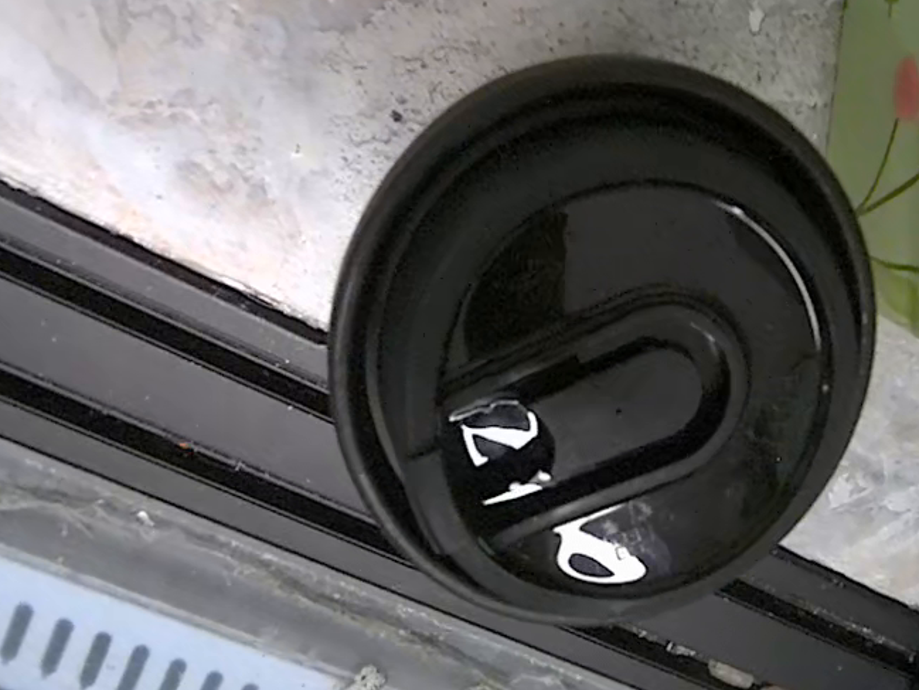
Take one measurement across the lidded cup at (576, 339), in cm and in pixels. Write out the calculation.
Actual size ≈ 8.5 cm
Opposite edges: (333, 309), (867, 375)
Size in the image = √((867 − 333)² + (375 − 309)²) = 538 px
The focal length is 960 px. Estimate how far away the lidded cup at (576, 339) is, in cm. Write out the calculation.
Distance from the camera = focal length × actual size ÷ size in the image = 960 × 8.5 ÷ 538 = 15.2 cm
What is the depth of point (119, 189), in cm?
23.6
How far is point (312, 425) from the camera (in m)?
0.26
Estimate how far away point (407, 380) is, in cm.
14.2
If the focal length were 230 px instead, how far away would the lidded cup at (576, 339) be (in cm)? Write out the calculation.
Distance from the camera = focal length × actual size ÷ size in the image = 230 × 8.5 ÷ 538 = 3.6 cm
